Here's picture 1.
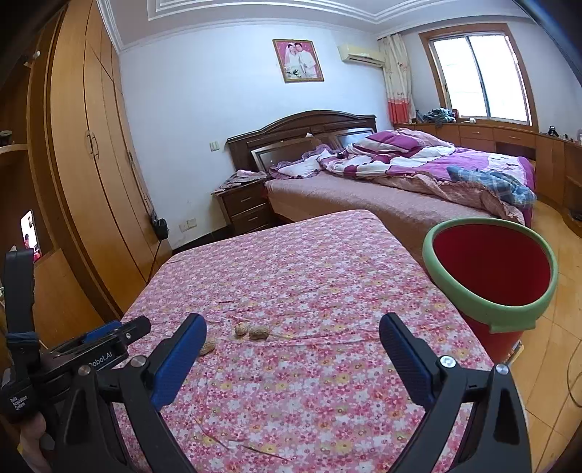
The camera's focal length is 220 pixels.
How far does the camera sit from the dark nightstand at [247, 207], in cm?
198
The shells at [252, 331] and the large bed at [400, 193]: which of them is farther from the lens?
large bed
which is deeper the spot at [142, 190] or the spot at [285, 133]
spot at [285, 133]
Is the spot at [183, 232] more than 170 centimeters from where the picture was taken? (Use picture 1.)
yes
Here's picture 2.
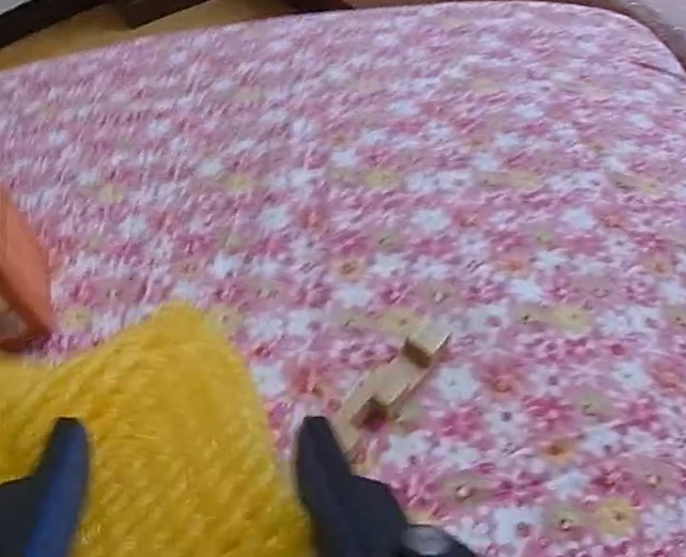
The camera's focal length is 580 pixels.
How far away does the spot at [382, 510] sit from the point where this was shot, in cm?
9
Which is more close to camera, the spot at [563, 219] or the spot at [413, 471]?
spot at [413, 471]
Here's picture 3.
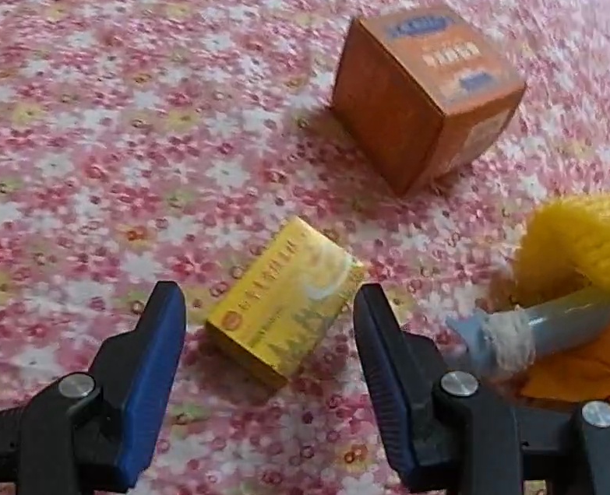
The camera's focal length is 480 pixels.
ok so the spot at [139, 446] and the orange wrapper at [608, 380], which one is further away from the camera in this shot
orange wrapper at [608, 380]
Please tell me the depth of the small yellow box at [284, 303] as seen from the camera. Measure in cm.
12
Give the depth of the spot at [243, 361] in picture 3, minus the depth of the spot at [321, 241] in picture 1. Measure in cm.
-32
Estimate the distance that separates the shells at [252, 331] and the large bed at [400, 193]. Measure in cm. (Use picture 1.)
93
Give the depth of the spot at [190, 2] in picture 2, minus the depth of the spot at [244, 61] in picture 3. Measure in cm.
144
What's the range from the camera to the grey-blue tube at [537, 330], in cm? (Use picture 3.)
13
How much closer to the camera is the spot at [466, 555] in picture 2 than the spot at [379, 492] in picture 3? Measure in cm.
4
